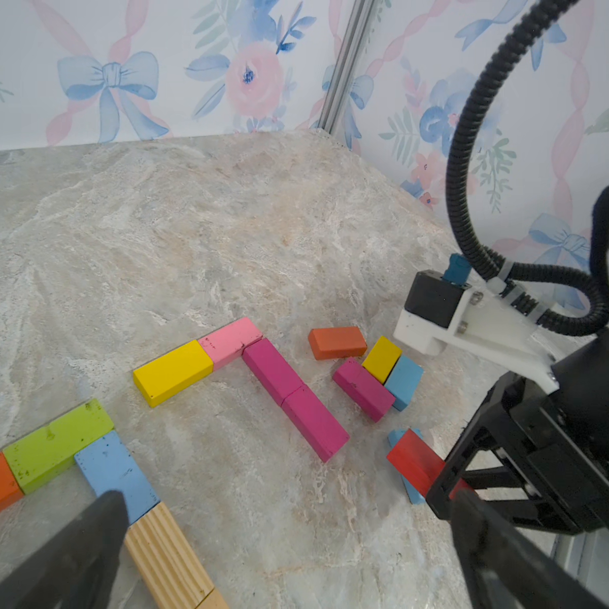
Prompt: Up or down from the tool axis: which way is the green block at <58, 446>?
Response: down

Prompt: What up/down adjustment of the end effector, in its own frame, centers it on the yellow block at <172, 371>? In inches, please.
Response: 3.3 inches down

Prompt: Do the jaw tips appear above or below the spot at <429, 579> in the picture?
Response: above

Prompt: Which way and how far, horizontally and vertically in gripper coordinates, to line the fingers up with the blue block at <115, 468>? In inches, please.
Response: 4.6 inches to the left; 4.1 inches down

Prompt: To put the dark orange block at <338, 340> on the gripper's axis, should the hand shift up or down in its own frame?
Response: down

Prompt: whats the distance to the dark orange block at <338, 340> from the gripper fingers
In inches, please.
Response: approximately 10.5 inches

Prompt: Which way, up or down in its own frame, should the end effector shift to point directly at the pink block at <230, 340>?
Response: down

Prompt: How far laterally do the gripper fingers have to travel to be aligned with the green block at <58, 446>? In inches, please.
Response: 6.1 inches to the left

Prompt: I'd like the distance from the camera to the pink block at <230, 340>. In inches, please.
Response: approximately 12.6 inches

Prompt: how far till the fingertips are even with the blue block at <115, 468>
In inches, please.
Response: approximately 3.8 inches

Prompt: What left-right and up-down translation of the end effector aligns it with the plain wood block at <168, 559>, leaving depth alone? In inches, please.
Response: 2.9 inches to the left; 5.1 inches down

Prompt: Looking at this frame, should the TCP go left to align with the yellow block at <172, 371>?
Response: yes

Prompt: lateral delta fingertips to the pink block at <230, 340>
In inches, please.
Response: 2.2 inches to the left

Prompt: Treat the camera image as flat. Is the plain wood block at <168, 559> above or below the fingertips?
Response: below

